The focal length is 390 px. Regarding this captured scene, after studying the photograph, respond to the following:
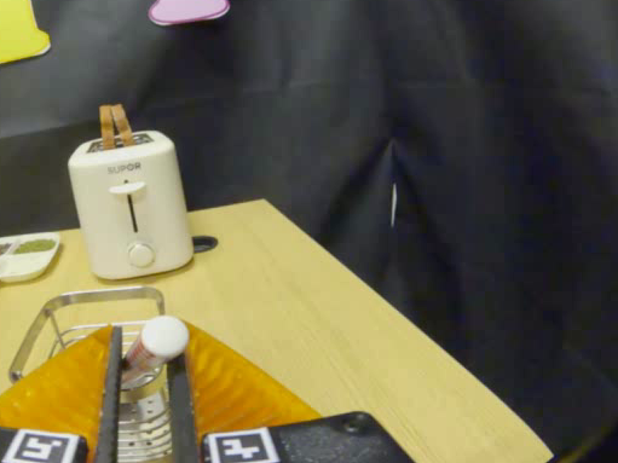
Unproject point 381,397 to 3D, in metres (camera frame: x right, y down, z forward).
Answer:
(0.064, 0.131, 0.248)

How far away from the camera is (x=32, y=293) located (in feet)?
1.193

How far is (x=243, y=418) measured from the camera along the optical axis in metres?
0.092

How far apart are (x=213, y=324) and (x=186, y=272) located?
0.387 feet

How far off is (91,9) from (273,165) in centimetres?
51.2

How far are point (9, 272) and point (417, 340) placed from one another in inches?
18.47

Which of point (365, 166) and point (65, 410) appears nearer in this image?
point (65, 410)

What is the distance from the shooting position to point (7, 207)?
22.55 inches

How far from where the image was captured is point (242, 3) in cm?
64.9

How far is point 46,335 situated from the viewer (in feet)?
0.941

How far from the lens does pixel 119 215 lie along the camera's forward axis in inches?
14.29

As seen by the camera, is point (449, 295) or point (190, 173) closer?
point (190, 173)

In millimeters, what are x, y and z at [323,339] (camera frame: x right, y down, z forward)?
(19, 101, 317)

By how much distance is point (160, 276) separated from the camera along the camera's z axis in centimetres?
41.7

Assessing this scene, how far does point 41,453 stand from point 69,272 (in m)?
0.442

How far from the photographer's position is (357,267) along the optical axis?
3.131 ft

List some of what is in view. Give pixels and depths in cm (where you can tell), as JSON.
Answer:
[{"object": "wooden tabletop", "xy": [330, 334], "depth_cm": 32.4}, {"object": "cream toaster", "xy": [130, 206], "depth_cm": 36.2}, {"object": "wire basket", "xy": [76, 322]}, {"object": "divided snack tray", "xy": [4, 259], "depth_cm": 41.4}, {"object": "spoon", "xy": [155, 343]}]

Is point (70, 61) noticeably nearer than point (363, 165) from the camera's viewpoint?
Yes
